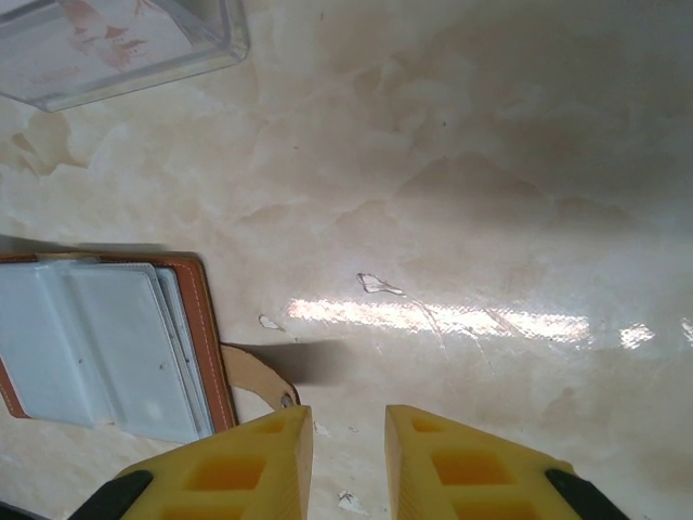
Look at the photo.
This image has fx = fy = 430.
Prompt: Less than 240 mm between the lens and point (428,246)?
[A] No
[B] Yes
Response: [B]

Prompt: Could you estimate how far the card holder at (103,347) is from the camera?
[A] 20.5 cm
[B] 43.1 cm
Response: [A]

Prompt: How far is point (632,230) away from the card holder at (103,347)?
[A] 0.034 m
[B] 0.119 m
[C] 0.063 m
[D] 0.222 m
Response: [D]

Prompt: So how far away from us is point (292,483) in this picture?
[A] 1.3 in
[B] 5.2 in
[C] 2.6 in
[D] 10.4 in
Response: [C]

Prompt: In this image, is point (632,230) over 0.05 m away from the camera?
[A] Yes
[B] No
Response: [A]

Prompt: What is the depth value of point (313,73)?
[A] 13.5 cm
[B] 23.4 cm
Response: [A]

